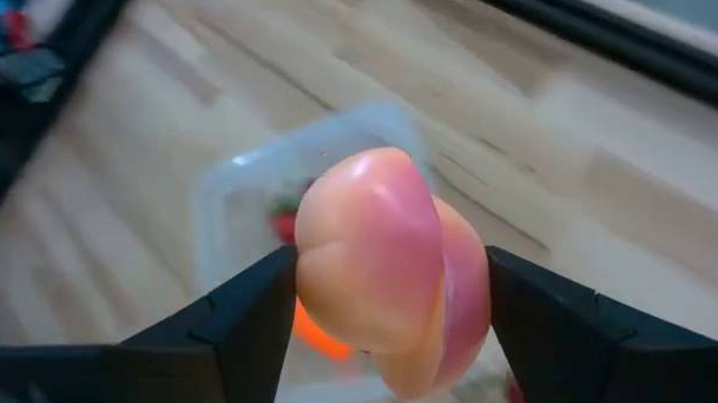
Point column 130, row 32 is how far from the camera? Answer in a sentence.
The camera is 44.7 centimetres from point column 130, row 32.

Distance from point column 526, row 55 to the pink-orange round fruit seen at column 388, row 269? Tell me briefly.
About 25.0 centimetres apart.

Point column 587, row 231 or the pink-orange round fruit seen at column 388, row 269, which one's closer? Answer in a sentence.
The nearer one is the pink-orange round fruit seen at column 388, row 269.

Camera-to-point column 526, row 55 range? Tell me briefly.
Roughly 27.7 centimetres.

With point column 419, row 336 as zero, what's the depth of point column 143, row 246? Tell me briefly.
28.9 centimetres behind.

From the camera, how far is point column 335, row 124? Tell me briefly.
Estimated at 30.0 centimetres.

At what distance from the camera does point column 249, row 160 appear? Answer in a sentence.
The depth is 28.7 centimetres.

